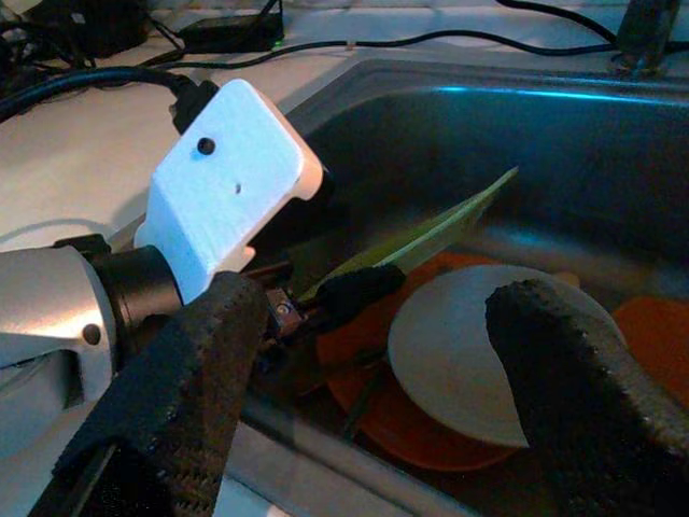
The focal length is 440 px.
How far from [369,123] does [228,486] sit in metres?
0.336

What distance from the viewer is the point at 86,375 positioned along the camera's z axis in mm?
125

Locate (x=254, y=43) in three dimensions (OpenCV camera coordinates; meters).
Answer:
(-0.107, -0.266, 0.542)

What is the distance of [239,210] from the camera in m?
0.121

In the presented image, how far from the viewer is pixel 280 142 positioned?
116mm

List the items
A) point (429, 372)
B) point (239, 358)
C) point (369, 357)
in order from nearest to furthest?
1. point (239, 358)
2. point (429, 372)
3. point (369, 357)

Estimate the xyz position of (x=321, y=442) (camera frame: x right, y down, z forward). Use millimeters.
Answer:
(-7, 72, 163)

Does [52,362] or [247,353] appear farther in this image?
[52,362]

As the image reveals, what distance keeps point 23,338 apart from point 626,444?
0.132 m

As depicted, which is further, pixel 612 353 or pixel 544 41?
pixel 544 41

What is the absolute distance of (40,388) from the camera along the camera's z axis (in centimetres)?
11.3

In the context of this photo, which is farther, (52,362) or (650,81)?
(650,81)

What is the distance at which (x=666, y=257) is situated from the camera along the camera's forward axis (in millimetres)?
384

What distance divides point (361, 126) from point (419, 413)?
0.848ft

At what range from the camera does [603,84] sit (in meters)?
0.356

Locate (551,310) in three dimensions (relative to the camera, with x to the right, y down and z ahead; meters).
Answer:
(0.040, 0.011, 0.080)

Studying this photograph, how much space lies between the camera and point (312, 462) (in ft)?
0.517

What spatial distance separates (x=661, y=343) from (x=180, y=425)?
38.0 cm

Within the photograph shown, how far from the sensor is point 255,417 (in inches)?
6.83

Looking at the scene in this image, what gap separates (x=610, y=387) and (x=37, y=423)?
0.135 meters

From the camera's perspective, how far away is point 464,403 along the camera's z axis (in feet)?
1.020

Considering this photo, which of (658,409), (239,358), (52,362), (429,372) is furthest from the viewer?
(429,372)

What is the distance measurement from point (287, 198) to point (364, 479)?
0.103 m
